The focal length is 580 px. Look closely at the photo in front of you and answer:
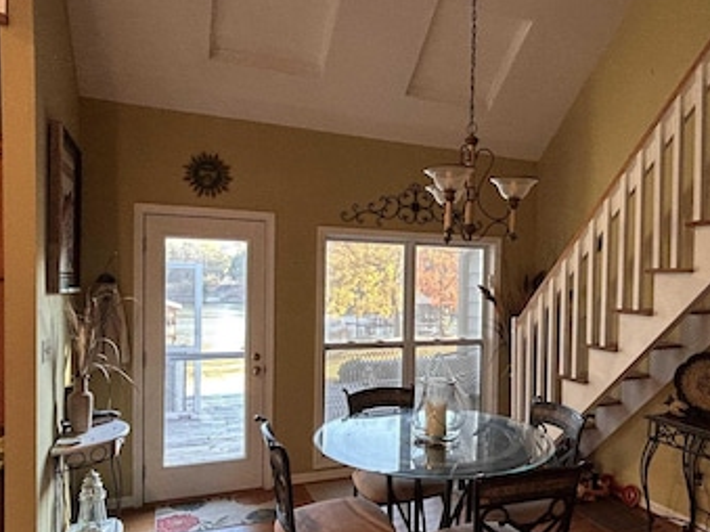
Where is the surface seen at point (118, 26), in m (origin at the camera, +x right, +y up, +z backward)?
(-1.36, 1.40, -3.72)

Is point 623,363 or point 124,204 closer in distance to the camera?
point 623,363

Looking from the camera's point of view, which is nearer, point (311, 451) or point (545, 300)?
point (545, 300)

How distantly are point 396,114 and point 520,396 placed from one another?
2.31m

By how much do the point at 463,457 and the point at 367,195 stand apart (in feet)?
8.88

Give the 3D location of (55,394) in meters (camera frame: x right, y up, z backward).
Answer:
(-1.46, -0.65, -3.04)

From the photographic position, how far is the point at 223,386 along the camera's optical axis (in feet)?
14.1

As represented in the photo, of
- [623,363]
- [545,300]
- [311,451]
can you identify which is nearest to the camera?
[623,363]

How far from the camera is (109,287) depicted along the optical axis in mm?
3935

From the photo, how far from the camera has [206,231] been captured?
422 cm

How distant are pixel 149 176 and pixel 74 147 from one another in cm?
57

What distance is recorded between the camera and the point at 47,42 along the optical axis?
296 centimetres

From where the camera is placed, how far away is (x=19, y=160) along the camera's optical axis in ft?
8.56

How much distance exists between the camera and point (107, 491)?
399cm

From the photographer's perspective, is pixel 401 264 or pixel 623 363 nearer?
pixel 623 363

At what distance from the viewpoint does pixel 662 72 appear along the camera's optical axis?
377cm

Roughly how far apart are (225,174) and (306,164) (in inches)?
23.6

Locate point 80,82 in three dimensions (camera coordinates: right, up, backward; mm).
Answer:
(-1683, 1132, -3961)

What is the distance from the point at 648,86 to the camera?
12.8ft

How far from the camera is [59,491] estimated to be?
3.15 metres

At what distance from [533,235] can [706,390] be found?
230 centimetres

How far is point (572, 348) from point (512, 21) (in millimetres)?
2310

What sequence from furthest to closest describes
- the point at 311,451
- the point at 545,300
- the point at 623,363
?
the point at 311,451 > the point at 545,300 > the point at 623,363
